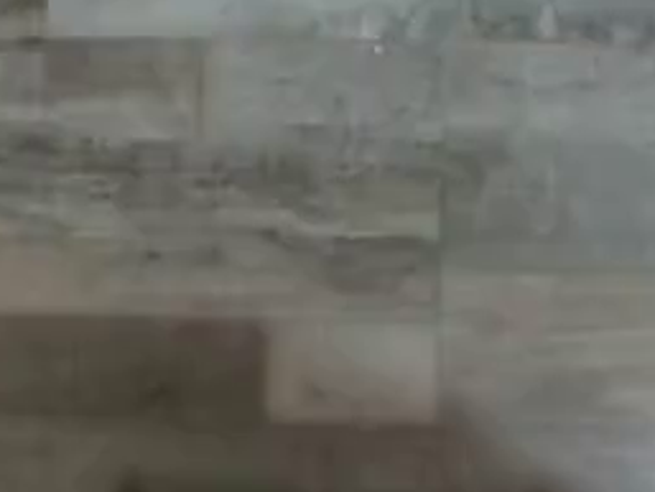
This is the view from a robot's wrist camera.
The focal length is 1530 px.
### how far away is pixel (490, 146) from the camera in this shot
I'd estimate 37.4 inches.

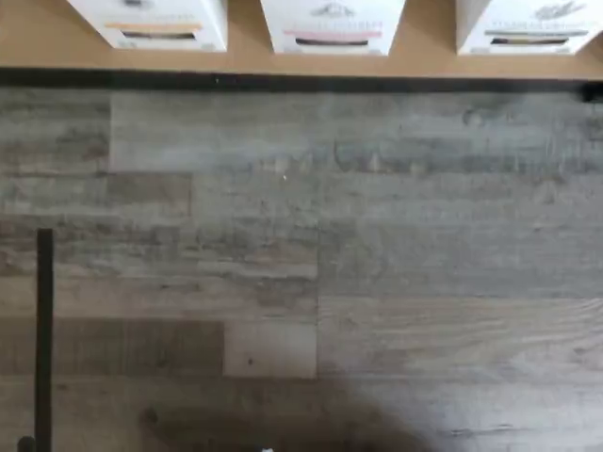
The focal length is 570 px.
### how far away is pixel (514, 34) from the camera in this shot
I'd estimate 20.9 inches.

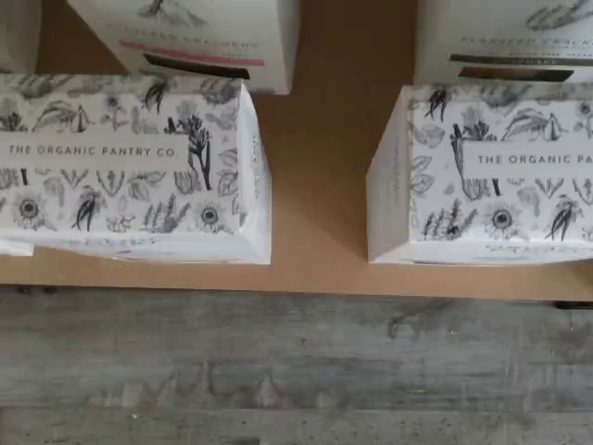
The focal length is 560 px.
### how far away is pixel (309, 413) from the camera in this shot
I'd estimate 17.9 inches.

